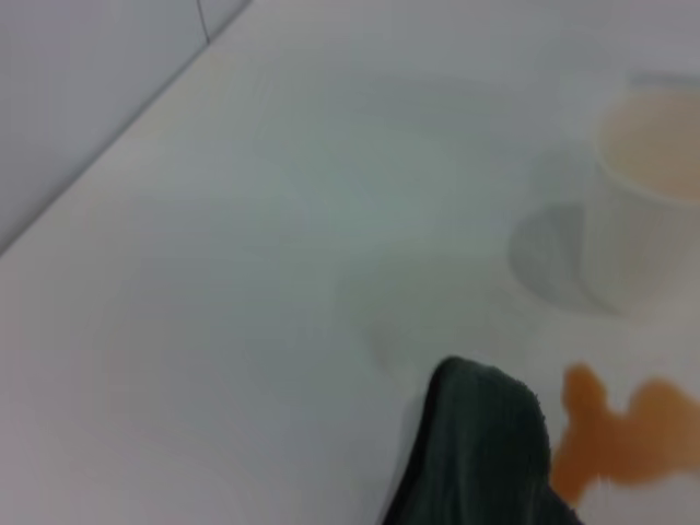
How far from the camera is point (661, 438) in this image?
0.895 feet

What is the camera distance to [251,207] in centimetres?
37.5

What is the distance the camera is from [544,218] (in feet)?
1.170

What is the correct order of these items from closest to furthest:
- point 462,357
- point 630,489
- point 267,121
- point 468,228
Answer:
point 630,489 < point 462,357 < point 468,228 < point 267,121

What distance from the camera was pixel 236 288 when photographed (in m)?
0.336

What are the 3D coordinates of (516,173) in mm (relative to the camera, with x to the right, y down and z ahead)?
(99, -52, 380)

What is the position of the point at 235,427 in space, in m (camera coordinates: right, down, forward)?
(-0.046, 0.069, 0.286)

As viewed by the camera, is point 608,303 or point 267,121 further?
point 267,121

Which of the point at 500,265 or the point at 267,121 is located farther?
the point at 267,121

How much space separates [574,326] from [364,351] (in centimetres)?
9.8

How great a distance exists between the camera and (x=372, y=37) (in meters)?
0.482

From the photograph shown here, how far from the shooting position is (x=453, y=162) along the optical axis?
39.0 cm

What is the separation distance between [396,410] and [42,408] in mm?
156

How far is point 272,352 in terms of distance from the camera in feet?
1.017

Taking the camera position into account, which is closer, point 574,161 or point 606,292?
point 606,292

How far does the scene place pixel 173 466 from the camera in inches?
10.86

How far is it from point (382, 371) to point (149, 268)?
0.447 ft

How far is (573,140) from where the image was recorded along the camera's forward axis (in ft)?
1.300

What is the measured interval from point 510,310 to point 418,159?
0.118m

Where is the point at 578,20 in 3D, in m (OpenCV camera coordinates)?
(0.168, -0.175, 0.480)

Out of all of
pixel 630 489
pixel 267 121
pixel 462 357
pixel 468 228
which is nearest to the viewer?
pixel 630 489

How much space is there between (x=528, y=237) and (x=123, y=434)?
218 millimetres

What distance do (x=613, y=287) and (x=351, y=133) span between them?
179 mm
